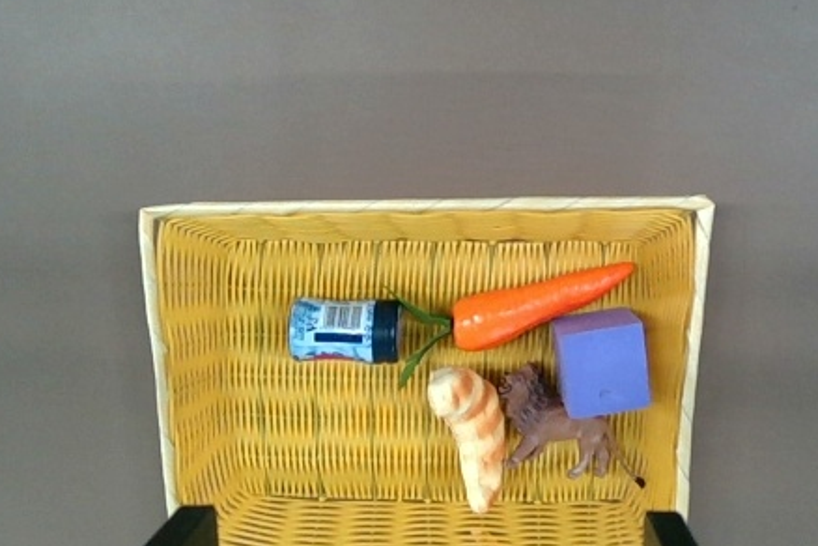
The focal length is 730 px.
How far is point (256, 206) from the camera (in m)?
0.453
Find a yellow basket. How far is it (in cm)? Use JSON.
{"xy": [325, 470], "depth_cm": 57.0}
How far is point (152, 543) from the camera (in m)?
0.130
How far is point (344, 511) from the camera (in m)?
0.559
